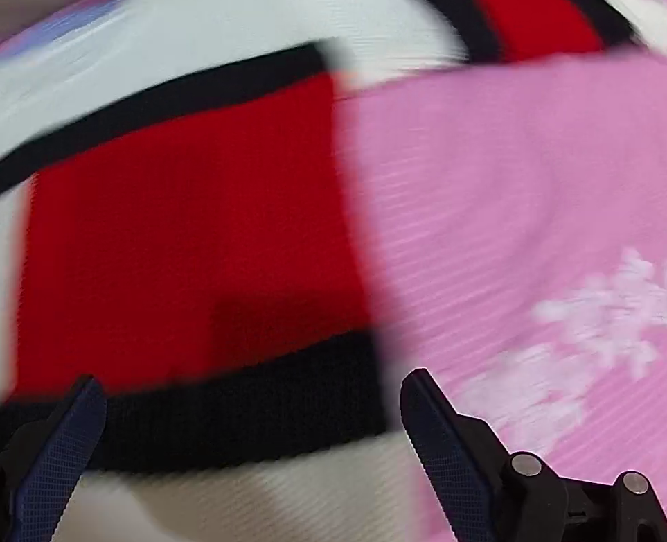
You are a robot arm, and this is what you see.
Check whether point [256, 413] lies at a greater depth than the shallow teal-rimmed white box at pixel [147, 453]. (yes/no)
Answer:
I don't see the shallow teal-rimmed white box anywhere in the frame.
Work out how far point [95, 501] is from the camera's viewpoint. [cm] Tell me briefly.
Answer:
Judging by eye, point [95, 501] is 12.5cm from the camera.
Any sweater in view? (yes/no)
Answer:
Yes.
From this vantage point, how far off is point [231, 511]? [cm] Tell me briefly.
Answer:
Along the camera's viewing axis, point [231, 511] is 12.4cm out.
